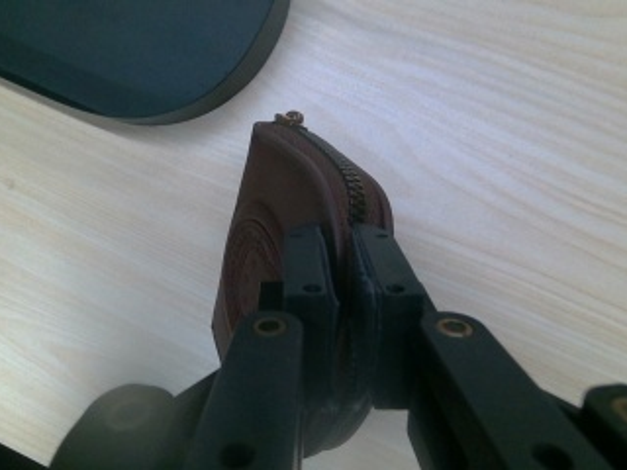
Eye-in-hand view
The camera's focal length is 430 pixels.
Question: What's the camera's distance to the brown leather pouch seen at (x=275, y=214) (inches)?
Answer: 6.7 in

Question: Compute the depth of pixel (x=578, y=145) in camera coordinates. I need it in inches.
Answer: 8.4 in

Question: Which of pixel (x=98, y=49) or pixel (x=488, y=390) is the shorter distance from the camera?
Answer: pixel (x=488, y=390)

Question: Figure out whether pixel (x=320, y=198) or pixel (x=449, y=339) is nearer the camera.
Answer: pixel (x=449, y=339)

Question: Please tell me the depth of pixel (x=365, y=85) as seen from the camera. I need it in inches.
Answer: 8.5 in

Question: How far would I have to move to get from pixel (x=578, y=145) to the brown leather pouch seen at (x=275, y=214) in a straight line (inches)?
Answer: 6.2 in

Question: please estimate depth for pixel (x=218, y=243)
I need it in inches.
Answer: 9.1 in

